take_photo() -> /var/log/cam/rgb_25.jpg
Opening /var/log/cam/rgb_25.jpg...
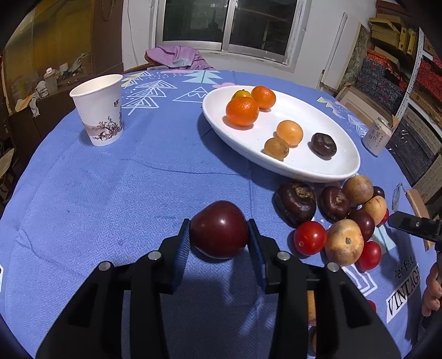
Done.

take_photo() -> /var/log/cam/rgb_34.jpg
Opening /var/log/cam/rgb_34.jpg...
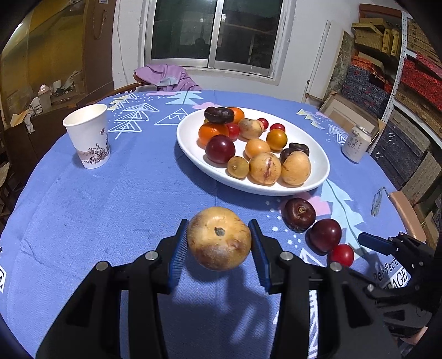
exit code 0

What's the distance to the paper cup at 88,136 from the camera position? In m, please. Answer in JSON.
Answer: {"estimate_m": 0.175}
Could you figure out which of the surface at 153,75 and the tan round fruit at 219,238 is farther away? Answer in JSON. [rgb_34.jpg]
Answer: {"estimate": "surface at 153,75"}
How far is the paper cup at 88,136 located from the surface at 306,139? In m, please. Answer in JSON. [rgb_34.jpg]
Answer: {"estimate_m": 0.381}
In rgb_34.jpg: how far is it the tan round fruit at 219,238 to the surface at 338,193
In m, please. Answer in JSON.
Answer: {"estimate_m": 0.257}
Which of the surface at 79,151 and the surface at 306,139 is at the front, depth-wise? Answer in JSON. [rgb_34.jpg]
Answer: {"estimate": "surface at 79,151"}
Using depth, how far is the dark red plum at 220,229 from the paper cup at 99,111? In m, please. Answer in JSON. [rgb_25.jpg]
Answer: {"estimate_m": 0.188}
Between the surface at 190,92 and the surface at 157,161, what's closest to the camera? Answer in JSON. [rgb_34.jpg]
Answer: {"estimate": "surface at 157,161"}
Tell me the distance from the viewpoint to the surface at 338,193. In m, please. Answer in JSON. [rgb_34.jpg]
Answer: {"estimate_m": 0.244}
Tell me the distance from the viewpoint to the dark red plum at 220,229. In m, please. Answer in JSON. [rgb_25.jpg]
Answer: {"estimate_m": 0.098}
